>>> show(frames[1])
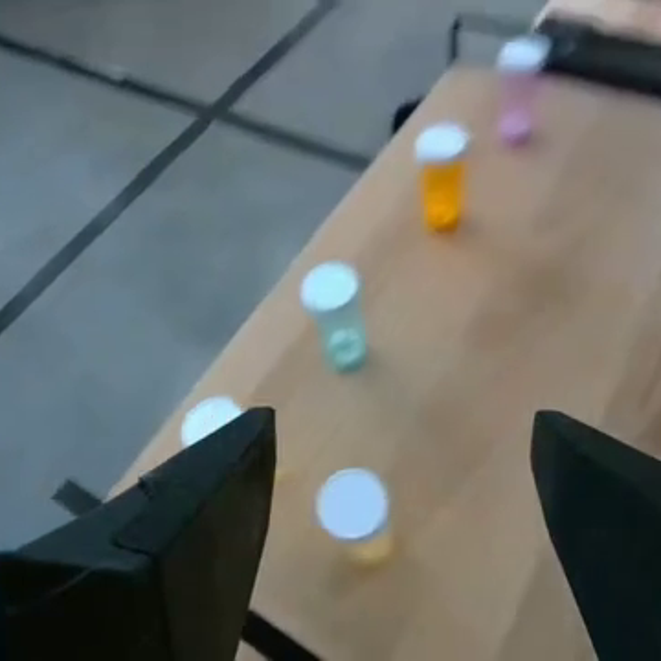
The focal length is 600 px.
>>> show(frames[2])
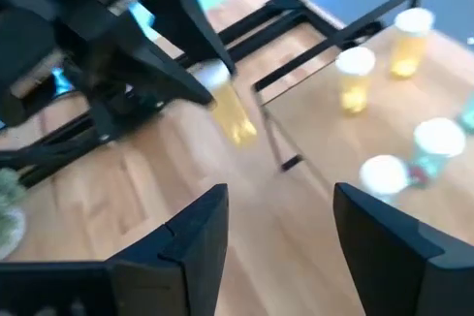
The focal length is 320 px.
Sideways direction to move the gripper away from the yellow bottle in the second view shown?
Left
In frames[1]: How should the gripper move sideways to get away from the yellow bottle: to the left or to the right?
Left
